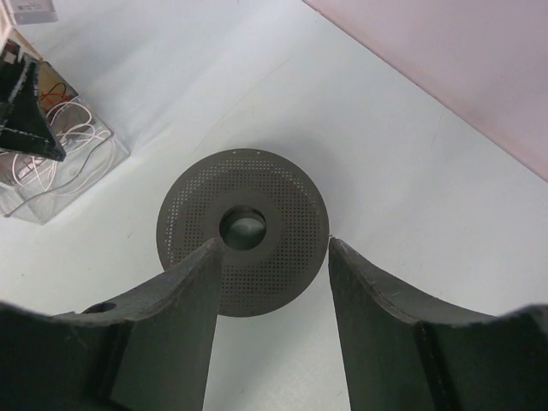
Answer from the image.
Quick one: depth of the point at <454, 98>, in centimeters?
Around 51 centimeters.

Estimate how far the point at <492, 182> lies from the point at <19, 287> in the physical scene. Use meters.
I get 0.66 meters.

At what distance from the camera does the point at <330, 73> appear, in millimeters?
Somewhere near 531 millimeters.

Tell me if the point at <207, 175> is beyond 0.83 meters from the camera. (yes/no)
No.

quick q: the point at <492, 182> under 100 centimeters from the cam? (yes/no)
Yes.

